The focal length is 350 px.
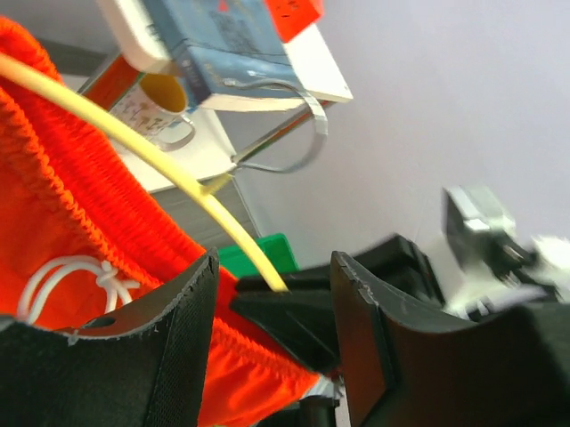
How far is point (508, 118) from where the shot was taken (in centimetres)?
64.5

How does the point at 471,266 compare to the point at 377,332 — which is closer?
the point at 377,332

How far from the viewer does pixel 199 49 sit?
23.3cm

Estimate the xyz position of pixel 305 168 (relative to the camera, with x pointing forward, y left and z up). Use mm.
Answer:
(823, -45, 110)

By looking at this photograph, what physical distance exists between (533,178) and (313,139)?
0.436m

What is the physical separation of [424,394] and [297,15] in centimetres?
45.0

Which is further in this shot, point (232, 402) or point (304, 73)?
point (304, 73)

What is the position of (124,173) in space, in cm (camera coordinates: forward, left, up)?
(20.7, 9.6, 2.5)

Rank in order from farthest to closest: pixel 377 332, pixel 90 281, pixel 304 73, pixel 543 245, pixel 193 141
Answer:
pixel 193 141
pixel 304 73
pixel 90 281
pixel 543 245
pixel 377 332

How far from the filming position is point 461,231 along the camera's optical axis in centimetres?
20.0

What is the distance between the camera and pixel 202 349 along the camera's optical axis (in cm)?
10.7

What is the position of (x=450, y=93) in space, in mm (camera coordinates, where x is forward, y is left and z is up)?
(677, -321, 237)

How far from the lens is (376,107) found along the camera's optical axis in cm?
73.6

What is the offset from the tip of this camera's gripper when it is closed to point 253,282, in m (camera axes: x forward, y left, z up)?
(0.093, 0.019, -0.028)

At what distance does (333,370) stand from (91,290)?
0.561ft

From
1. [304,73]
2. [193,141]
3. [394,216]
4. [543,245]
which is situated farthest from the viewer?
[394,216]

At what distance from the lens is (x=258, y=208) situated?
34.85 inches

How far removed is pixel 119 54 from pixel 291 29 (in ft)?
0.849

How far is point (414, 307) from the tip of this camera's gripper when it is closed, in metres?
0.073

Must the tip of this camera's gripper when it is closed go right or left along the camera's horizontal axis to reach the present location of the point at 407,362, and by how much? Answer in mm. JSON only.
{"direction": "right", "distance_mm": 24}

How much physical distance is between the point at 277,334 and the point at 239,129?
28.33 inches

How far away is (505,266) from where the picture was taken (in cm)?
19.3

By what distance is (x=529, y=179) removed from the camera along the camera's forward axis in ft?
2.121

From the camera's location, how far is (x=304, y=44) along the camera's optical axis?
52.1cm

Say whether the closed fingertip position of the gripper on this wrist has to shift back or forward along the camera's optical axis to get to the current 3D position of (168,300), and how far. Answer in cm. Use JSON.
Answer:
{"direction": "back", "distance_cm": 5.9}

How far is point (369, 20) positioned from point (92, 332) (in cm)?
80.5

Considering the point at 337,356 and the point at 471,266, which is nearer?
the point at 471,266
